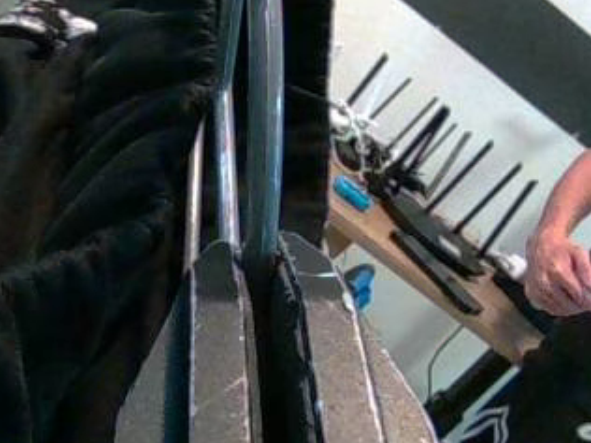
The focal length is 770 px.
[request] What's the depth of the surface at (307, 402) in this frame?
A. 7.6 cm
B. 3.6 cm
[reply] A. 7.6 cm
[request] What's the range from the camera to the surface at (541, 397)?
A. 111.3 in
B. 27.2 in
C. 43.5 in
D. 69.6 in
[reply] C. 43.5 in
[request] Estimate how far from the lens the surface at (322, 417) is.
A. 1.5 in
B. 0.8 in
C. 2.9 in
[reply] C. 2.9 in
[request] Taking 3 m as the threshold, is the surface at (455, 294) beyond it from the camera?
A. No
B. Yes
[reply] A. No
